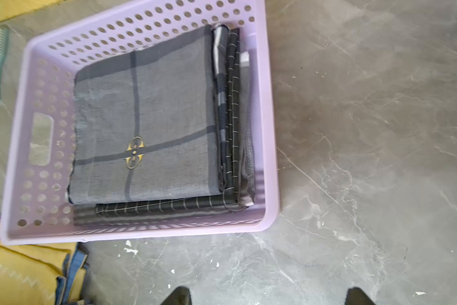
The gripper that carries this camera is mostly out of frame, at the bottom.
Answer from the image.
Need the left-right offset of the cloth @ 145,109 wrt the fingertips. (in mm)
left 145 mm
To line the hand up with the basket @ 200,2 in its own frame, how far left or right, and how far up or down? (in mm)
left 76 mm, up 142 mm
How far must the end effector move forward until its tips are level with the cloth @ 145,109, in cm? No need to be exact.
approximately 21 cm
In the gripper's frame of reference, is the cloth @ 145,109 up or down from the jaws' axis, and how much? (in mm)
up 33 mm
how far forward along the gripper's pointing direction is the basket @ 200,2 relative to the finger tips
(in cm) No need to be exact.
approximately 26 cm
